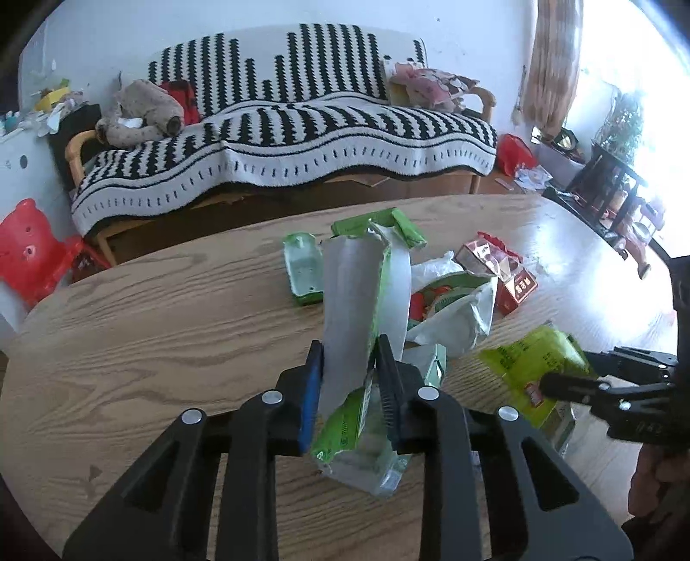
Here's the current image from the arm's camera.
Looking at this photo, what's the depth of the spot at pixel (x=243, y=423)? About 6.2 centimeters
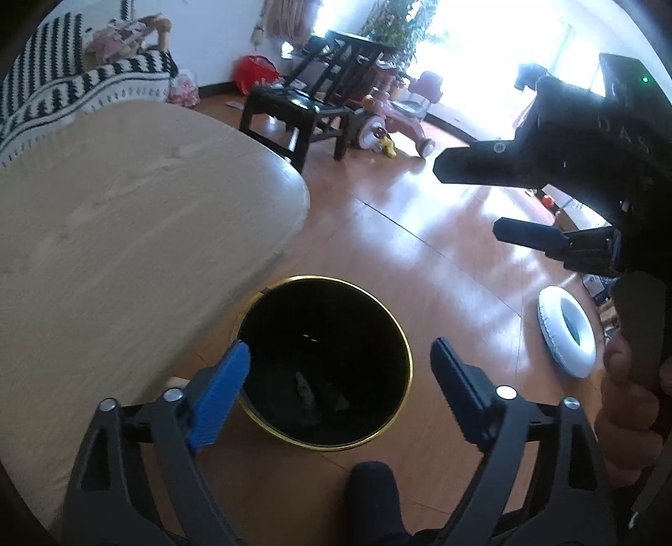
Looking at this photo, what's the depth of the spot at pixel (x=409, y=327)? About 70.4 centimeters
